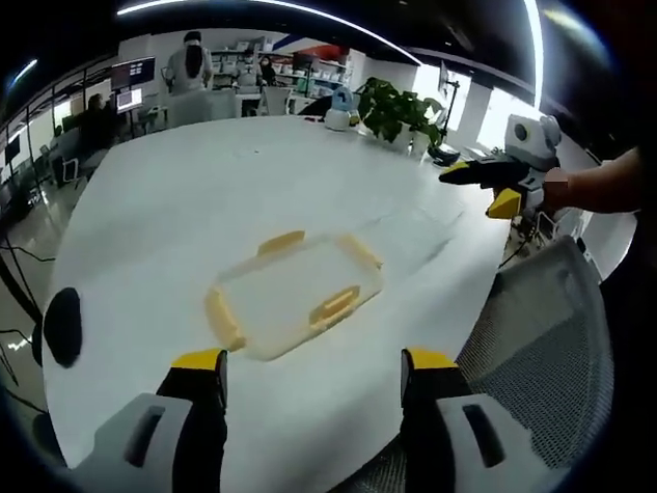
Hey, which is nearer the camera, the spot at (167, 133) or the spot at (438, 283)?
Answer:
The spot at (438, 283) is nearer the lens.
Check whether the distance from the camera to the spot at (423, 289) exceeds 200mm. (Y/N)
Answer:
Y
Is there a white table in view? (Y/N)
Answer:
Y
